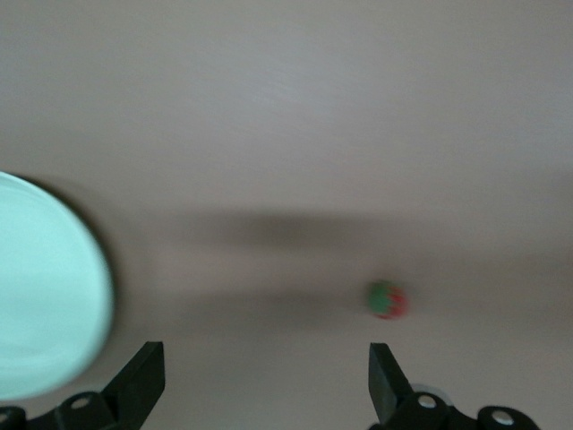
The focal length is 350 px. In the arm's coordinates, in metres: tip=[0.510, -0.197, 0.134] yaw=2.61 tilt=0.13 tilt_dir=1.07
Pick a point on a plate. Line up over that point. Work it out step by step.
Plate: pixel (44, 286)
Where the gripper would land: (276, 254)
Error right in the image ≈ -0.205 m
Error up in the image ≈ -0.023 m
Image right, in the arm's axes = (cos(yaw), sin(yaw)) = (cos(2.61), sin(2.61)) = (-0.862, 0.507)
Image up, in the arm's axes = (-sin(yaw), cos(yaw)) = (-0.507, -0.862)
Move = error right × image right + error up × image up = -0.205 × (-0.862, 0.507) + (-0.023) × (-0.507, -0.862) = (0.188, -0.084) m
Goal = tip + move = (0.510, -0.197) + (0.188, -0.084) = (0.698, -0.281) m
Length of the move = √(0.188² + (-0.084)²) = 0.206 m
Lined up already (within 0.02 m)? 0.206 ≥ 0.02, so no
